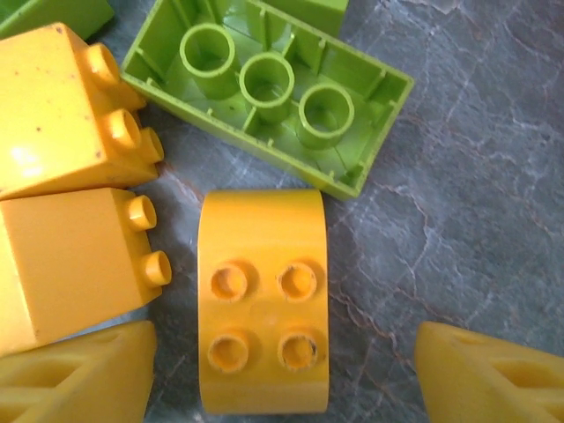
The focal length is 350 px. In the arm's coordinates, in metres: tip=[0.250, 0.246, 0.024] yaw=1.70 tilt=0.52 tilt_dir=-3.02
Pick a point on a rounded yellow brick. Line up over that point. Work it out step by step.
Rounded yellow brick: at (263, 308)
Going straight down, the gripper lands at: (286, 338)
Offset right in the picture: about -0.006 m
Offset up in the picture: about 0.011 m
Picture right, in the arm's axes = (cos(yaw), sin(yaw)) = (cos(1.70), sin(1.70)) = (-0.129, 0.992)
Picture up, in the arm's axes = (-sin(yaw), cos(yaw)) = (-0.992, -0.129)
Move = offset right * picture right + offset up * picture up = -0.006 * (-0.129, 0.992) + 0.011 * (-0.992, -0.129) = (-0.010, -0.007) m
Target = tip + move = (0.250, 0.246) + (-0.010, -0.007) = (0.240, 0.239) m
Length of the move = sqrt((-0.010)^2 + (-0.007)^2) = 0.012 m
Already lined up (within 0.02 m)? 0.012 < 0.02, so yes
